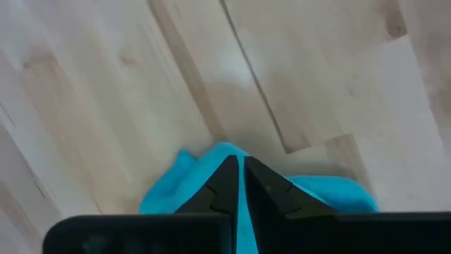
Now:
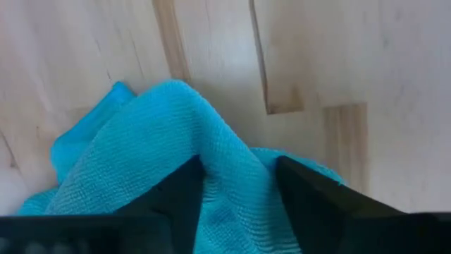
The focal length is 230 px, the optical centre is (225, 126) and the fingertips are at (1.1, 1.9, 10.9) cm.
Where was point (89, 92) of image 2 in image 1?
[158, 163]
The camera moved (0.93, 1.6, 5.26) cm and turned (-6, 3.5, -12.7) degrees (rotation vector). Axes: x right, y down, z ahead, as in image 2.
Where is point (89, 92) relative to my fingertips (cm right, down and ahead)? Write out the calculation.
Same point in image 1: (158, 163)
Lens distortion: small
Corrected for the turn = (158, 163) rotated by (6, -3.5, 12.7) degrees = (139, 122)
Disparity in x = 139 − 89 = 50 px
Pixels from centre = 139 − 225 = -86 px
Depth = (focal length × move right − pixels from centre × move ahead) / disparity = (230 × 0.93 − (-86) × 5.26) / 50 = (213.9 − (-452.36)) / 50 = 666.26 / 50 = 13.3 cm
Right of the camera = (x − centre x) × depth / focal length = (89 − 225) × 13.3 / 230 = -7.9 cm
Down from the camera = (y − centre y) × depth / focal length = (92 − 126) × 13.3 / 230 = -2.0 cm
From the fingertips = (right, down, depth) − fingertips = (-7.9, -2.0, 13.3) − (1.1, 1.9, 10.9) = (-9.0, -3.9, 2.4) cm
Between the fingers? no
